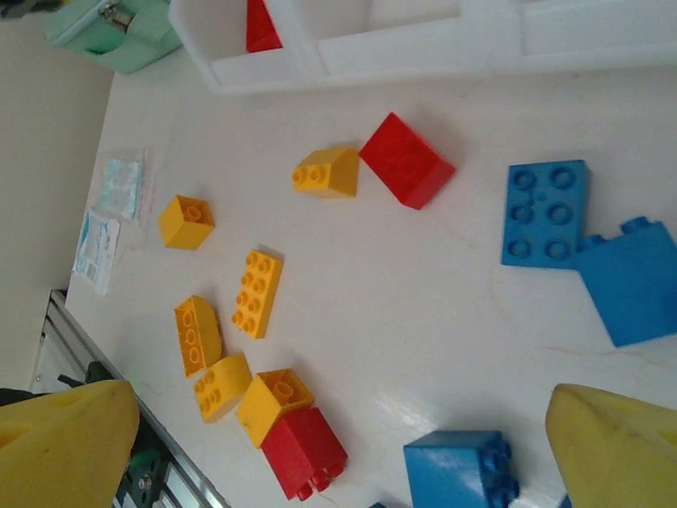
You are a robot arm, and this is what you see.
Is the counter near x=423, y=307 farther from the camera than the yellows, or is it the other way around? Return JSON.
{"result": "yellows"}

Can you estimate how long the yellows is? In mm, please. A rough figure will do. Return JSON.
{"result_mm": 63}

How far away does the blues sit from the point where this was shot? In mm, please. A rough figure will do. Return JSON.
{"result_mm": 181}

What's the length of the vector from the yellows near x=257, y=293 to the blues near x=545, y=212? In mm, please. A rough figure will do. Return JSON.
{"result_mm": 210}

